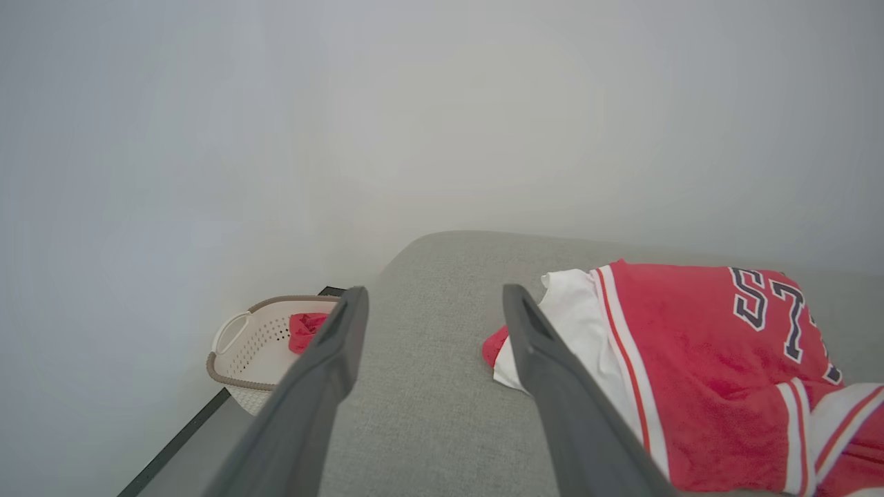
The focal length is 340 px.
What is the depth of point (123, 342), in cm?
51.1
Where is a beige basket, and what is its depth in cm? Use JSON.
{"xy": [250, 361], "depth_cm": 73.0}
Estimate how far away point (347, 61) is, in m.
0.654
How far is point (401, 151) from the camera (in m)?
0.715
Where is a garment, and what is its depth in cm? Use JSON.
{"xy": [692, 339], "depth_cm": 24.1}
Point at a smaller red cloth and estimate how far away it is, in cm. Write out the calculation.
Pixel: (305, 323)
Opposite edges: (289, 346), (311, 312)
Span in pixels = √((311 − 289)² + (346 − 312)²) = 40 px
Physical span ≈ 8.4 cm
Distance = focal length × physical span / span in pixels = 340 × 8.4 / 40 = 71.4 cm
